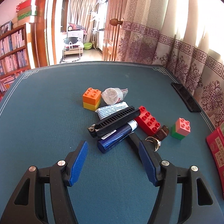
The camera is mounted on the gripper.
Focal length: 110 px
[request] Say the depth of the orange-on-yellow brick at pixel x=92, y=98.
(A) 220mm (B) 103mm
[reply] (A)
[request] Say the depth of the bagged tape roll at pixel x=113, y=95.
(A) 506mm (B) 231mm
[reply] (B)
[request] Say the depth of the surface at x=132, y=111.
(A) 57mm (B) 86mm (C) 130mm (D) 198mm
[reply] (D)
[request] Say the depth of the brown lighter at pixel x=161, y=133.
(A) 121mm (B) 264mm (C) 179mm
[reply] (C)
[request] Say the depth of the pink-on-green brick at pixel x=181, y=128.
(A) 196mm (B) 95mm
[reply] (A)
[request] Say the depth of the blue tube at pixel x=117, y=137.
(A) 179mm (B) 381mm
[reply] (A)
